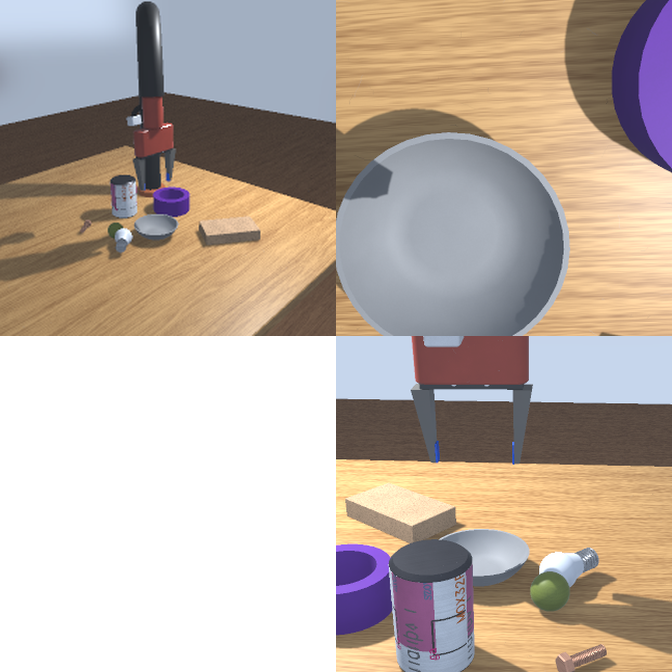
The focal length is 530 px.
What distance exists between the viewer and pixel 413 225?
0.287 metres

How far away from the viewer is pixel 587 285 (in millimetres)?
302

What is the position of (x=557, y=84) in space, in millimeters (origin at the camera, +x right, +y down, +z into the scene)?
(28, -43, 280)

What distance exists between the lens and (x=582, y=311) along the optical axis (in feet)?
1.000

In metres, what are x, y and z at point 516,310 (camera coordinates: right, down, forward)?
(0.007, 0.076, 0.280)

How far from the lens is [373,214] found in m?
0.275

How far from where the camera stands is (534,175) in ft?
0.839

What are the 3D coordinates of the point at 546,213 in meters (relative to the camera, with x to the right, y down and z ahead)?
(0.022, 0.023, 0.269)

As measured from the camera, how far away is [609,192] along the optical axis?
292 millimetres

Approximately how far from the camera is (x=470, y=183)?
0.931 ft

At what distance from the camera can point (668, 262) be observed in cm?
30.2

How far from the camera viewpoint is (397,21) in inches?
10.64
